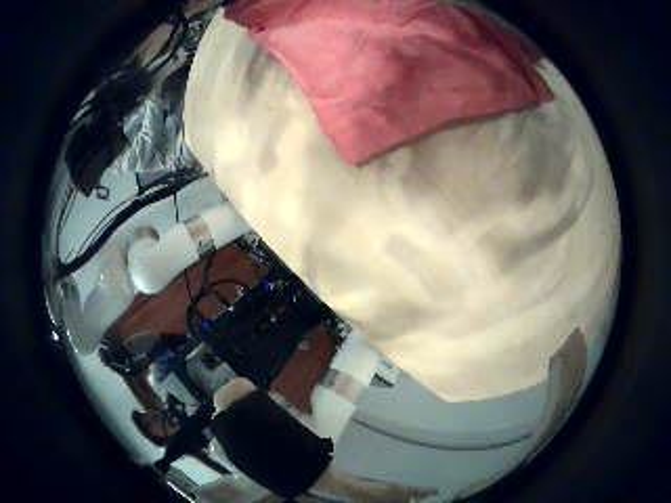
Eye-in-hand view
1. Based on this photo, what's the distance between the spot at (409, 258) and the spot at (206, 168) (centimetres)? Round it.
51 cm
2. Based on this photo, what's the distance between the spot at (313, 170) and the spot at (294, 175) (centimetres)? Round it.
3 cm
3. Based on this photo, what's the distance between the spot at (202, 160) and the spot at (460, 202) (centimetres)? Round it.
55 cm
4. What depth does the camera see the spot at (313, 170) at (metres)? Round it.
0.17 m
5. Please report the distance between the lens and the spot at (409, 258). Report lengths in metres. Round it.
0.16 m
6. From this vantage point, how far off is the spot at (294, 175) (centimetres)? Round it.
19 cm
